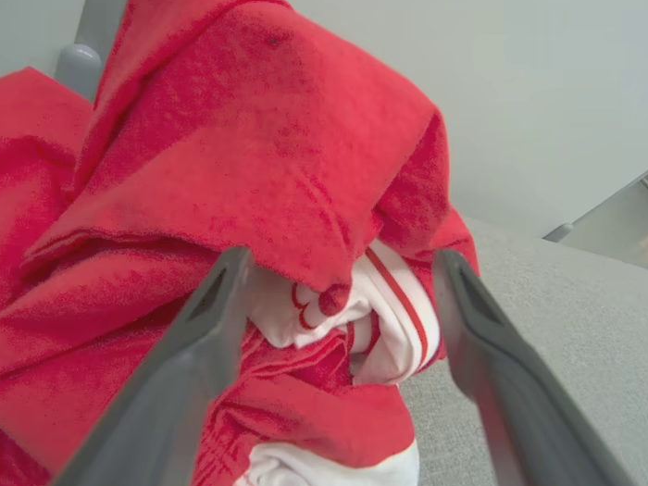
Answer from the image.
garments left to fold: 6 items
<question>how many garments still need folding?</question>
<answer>6 items</answer>
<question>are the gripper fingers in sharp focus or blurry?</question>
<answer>blurry</answer>
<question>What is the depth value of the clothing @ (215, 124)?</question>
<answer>13.3 cm.</answer>
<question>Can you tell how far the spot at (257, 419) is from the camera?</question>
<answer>13.2 cm.</answer>
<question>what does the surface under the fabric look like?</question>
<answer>plain grey, slightly speckled</answer>
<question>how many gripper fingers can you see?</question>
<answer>two</answer>
